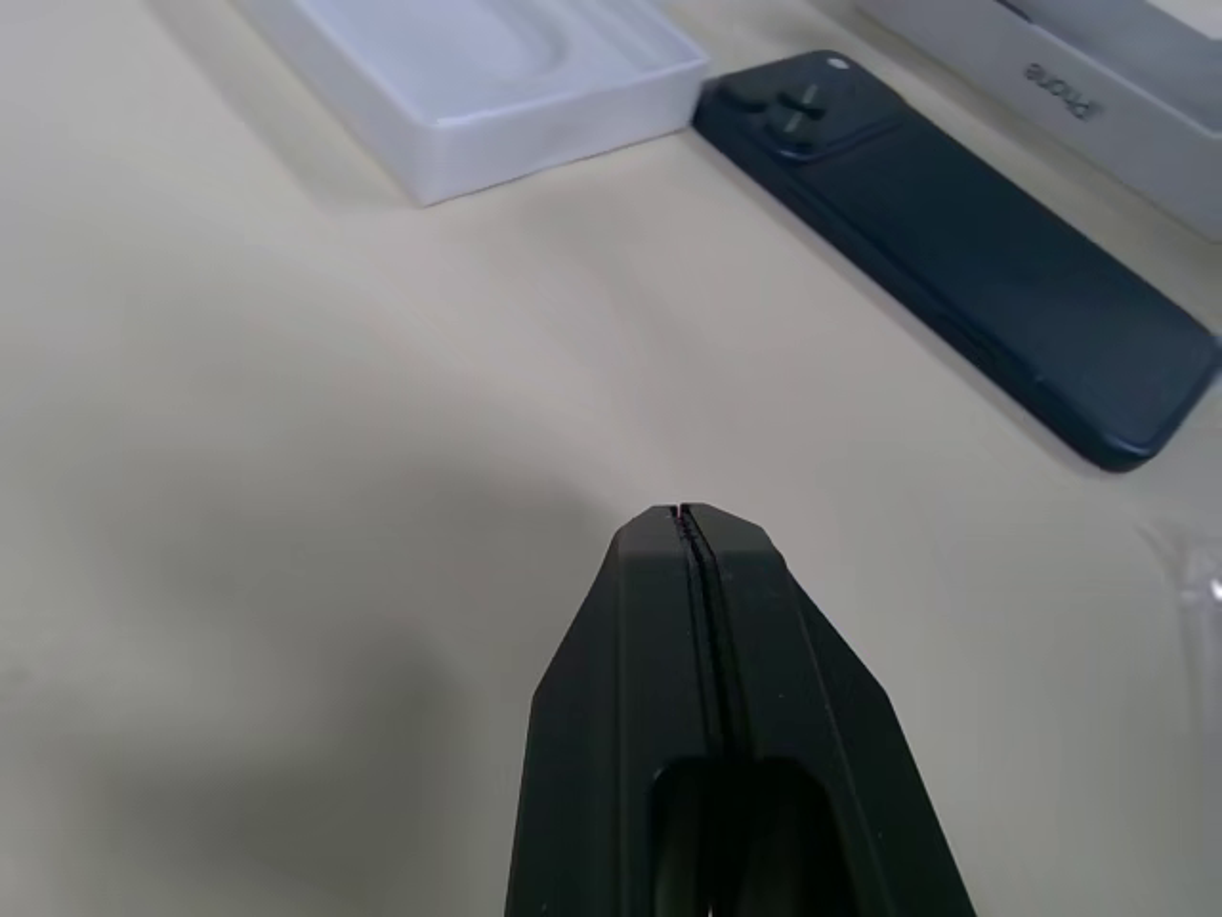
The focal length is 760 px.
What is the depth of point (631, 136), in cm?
19.7
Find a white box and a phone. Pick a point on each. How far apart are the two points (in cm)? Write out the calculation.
White box: pixel (482, 62), depth ≈ 19.6 cm
Phone: pixel (948, 262), depth ≈ 19.7 cm
Difference in the image plane ≈ 13.3 cm
Depth difference = 19.7 − 19.6 = 0.1 cm
Straight-line distance = √(difference in the image plane² + depth difference²) = √(13.3² + 0.1²) = 13.3 cm
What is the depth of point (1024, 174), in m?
0.249
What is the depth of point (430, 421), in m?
0.137
